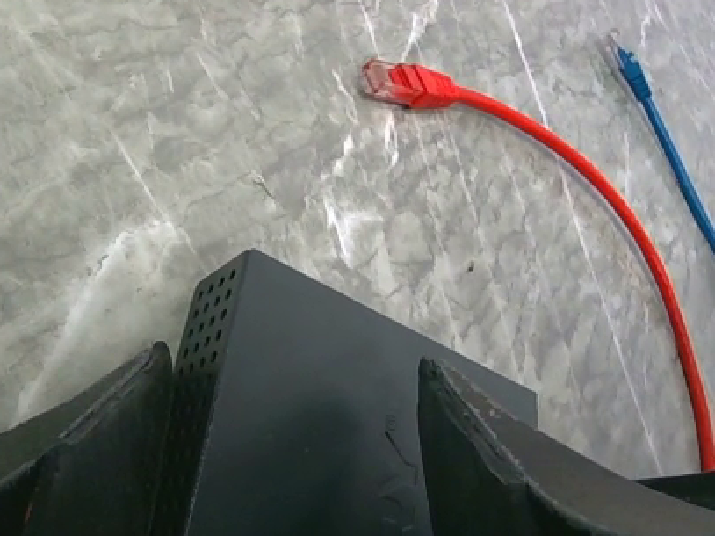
Question: Judging from the image, how far is point (x=13, y=55) from point (x=536, y=58)?
a) 0.791 m b) 0.143 m c) 0.253 m d) 0.447 m
Answer: c) 0.253 m

Question: what is distance of point (x=13, y=55) to the camera
a) 0.259 m b) 0.156 m
Answer: b) 0.156 m

Question: Say how far point (x=331, y=64) is from point (x=426, y=403).
a) 0.135 m b) 0.069 m
Answer: a) 0.135 m

